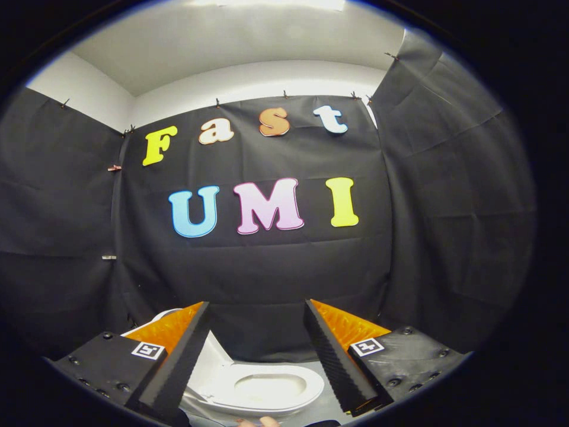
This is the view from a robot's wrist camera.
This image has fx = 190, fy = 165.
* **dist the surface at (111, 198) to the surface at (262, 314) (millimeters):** 1400
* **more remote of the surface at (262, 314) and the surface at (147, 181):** surface at (147, 181)
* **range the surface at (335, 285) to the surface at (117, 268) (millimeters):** 1390
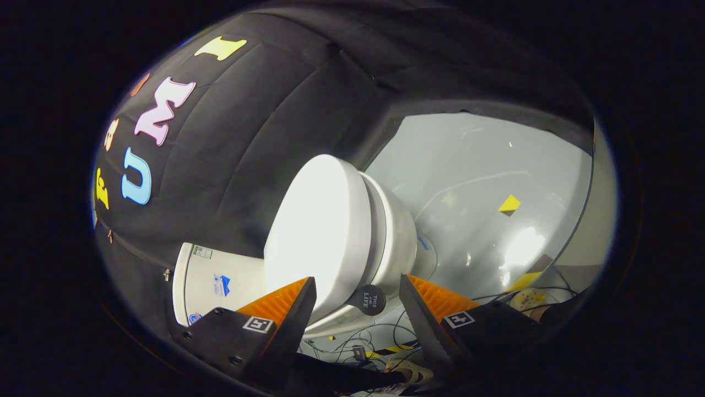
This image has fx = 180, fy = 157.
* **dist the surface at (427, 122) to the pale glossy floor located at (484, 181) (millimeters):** 418
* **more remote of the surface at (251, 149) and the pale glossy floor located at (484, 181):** surface at (251, 149)
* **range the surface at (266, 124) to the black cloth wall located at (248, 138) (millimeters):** 98
